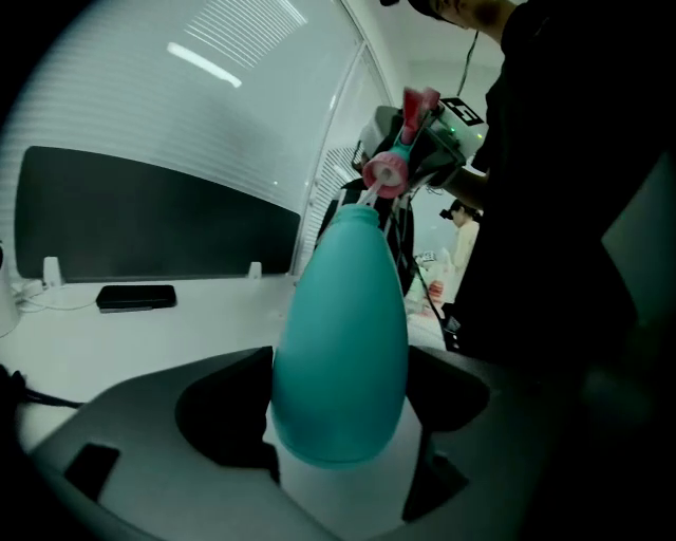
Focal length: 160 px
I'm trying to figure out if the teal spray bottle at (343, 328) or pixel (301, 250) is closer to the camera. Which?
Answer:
teal spray bottle at (343, 328)
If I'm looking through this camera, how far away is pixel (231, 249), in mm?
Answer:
400
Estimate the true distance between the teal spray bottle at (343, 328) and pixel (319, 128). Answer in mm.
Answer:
839
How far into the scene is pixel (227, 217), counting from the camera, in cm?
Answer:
36.2
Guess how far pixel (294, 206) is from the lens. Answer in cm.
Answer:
61.3
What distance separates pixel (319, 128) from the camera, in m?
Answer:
0.572
